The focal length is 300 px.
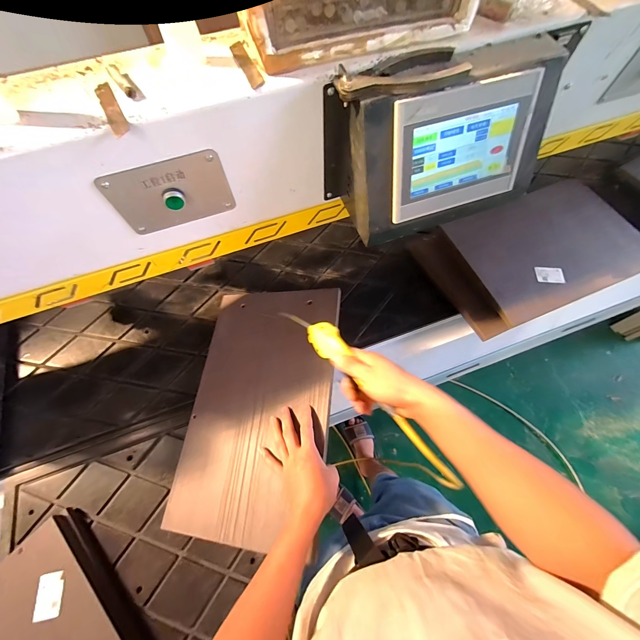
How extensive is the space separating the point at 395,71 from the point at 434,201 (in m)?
0.170

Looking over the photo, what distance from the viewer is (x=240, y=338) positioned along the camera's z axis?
676 millimetres

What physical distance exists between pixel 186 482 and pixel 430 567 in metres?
0.440

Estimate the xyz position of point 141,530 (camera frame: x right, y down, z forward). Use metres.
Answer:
(-0.338, 0.398, 0.564)

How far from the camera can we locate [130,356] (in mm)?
713

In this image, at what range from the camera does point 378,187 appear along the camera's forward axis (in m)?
0.409

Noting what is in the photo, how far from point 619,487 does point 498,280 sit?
4.704ft

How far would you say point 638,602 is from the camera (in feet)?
0.775

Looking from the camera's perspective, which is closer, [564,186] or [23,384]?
[23,384]

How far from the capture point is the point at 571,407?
1495 millimetres

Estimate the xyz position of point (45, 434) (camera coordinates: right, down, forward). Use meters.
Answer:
(-0.595, 0.249, 0.645)

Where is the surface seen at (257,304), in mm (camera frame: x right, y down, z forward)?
(-148, -36, 704)

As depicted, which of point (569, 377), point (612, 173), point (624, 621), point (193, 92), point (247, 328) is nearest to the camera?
point (624, 621)

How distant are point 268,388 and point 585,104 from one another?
799 mm

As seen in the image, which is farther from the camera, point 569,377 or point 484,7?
point 569,377

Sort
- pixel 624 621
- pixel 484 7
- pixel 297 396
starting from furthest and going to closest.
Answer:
pixel 297 396
pixel 484 7
pixel 624 621

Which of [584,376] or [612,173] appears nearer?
[612,173]

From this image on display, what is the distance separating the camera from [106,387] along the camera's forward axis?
0.680 m

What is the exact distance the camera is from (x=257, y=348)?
659mm

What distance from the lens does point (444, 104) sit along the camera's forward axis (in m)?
0.361

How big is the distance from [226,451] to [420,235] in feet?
2.245

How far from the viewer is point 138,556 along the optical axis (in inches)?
21.49

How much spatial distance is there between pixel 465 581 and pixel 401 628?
92mm
